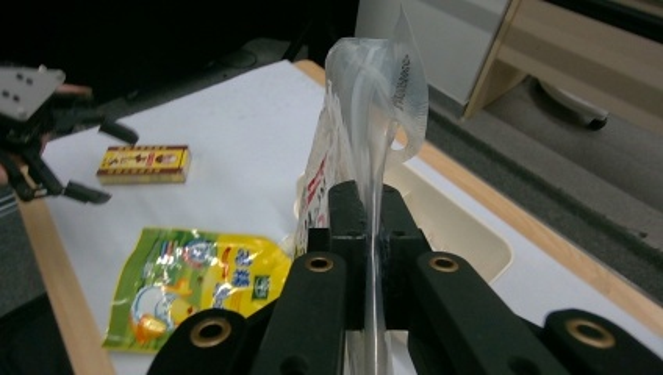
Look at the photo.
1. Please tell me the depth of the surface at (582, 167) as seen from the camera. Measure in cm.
Roughly 145.4 centimetres
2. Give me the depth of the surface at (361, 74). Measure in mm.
Roughly 140 millimetres
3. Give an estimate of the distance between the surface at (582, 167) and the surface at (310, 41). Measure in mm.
Roughly 1368 millimetres
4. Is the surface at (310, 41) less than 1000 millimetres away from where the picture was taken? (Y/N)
N
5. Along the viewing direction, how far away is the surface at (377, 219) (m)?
Roughly 0.087 metres
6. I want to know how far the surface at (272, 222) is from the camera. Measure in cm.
Roughly 47.4 centimetres
